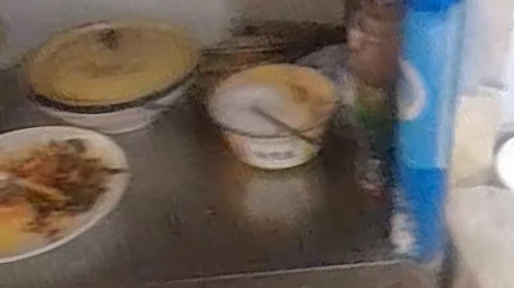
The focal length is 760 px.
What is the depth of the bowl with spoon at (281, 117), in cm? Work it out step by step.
Edge pixels: (206, 104), (339, 104)
Actual size across the line of sight ~ 16.0 cm
Apparent size = 339 - 206 = 133 px
Distance from the camera = focal length * actual size / apparent size = 760 * 16.0 / 133 = 91.4 cm
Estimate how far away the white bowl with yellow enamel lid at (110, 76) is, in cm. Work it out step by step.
Edge pixels: (21, 68), (197, 67)
Actual size across the line of sight ~ 22.1 cm
Apparent size = sqrt((197 - 21)**2 + (68 - 67)**2) = 176 px
Distance from the camera = focal length * actual size / apparent size = 760 * 22.1 / 176 = 95.4 cm
